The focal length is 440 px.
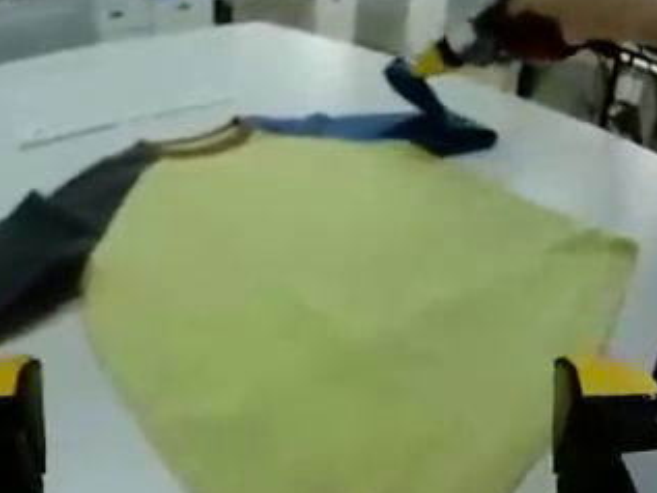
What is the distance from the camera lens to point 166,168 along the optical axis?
394 mm

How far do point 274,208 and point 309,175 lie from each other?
6.3cm

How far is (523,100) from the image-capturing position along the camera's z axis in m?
0.674

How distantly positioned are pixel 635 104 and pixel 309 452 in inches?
85.97

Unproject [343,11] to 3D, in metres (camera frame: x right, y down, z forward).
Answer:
(0.131, -1.735, 2.943)

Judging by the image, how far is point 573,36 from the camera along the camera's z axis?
0.310 meters

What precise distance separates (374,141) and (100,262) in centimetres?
30.7

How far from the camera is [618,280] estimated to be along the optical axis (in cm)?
29.5

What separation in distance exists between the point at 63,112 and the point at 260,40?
548mm

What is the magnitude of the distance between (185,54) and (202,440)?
791mm

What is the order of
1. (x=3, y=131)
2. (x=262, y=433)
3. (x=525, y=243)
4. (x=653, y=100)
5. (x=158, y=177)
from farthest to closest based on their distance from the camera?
1. (x=653, y=100)
2. (x=3, y=131)
3. (x=158, y=177)
4. (x=525, y=243)
5. (x=262, y=433)

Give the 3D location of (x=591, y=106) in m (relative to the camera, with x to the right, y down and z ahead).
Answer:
(1.266, -0.608, 1.746)

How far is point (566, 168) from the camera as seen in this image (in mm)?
461

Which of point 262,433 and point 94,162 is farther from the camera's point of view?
point 94,162

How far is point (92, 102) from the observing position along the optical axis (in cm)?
54.0

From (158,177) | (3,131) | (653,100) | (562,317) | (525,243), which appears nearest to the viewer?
(562,317)

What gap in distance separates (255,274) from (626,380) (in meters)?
0.235

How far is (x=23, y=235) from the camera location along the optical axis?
0.285m

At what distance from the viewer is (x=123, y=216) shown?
32.6 centimetres

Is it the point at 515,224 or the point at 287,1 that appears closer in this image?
the point at 515,224

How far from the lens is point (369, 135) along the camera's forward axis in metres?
0.480

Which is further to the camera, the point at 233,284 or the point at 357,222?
the point at 357,222

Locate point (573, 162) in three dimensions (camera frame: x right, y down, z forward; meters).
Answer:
(0.301, -0.091, 0.474)
